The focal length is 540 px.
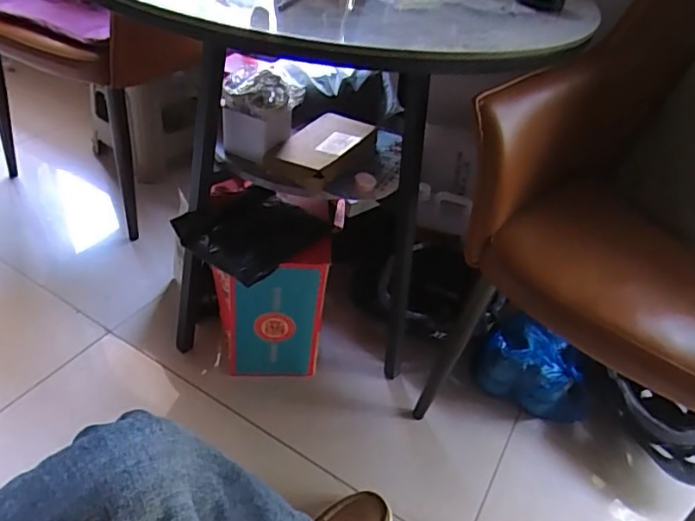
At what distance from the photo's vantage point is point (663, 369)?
636 mm

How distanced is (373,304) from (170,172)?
72.6 cm

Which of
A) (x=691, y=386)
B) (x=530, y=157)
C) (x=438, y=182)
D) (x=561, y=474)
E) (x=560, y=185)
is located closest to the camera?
(x=691, y=386)

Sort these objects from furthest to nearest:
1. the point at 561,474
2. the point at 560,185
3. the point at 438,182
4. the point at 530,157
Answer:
the point at 438,182
the point at 561,474
the point at 560,185
the point at 530,157

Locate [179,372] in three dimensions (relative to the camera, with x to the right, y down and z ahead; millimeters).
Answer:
(-326, 217, 1044)

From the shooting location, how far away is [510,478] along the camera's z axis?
3.070ft

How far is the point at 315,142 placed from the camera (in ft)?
2.873

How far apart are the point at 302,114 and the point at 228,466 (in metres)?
0.632

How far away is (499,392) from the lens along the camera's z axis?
3.406 ft

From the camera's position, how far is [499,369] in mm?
1029

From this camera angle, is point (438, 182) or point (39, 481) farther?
point (438, 182)

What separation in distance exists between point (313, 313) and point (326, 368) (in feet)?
0.599

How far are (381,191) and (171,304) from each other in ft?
1.738

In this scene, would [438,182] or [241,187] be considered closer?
[241,187]

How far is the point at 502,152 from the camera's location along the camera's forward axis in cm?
71.1

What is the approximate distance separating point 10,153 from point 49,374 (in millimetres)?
726

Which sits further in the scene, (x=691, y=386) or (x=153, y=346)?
(x=153, y=346)

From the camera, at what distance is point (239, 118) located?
803mm

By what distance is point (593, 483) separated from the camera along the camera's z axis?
96.7cm

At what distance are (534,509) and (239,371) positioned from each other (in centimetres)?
57.3

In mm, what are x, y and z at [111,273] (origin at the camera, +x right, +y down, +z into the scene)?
(-568, 32, 1295)

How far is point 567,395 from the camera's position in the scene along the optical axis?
41.20 inches

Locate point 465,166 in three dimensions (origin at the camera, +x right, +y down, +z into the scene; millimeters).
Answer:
(254, -202, 1162)
